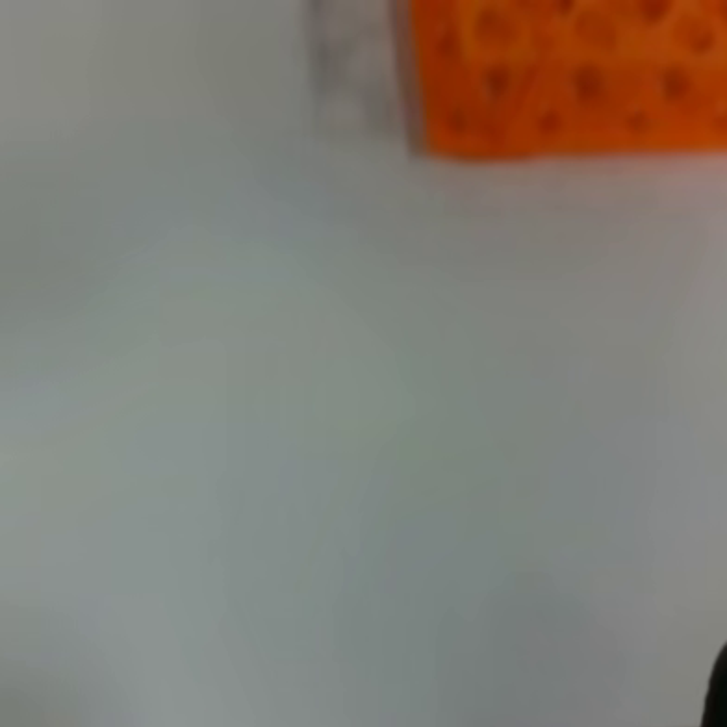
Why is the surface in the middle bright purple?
It isn't purple; it's grey.
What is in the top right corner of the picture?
An orange plastic-looking object with dark spots
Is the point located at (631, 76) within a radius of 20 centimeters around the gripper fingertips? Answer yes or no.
no
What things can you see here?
An orange object with holes or dimples, part of something black, and a plain grey surface.
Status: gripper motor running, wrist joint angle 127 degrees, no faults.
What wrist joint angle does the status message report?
The status message reports a wrist joint angle of 127 degrees.
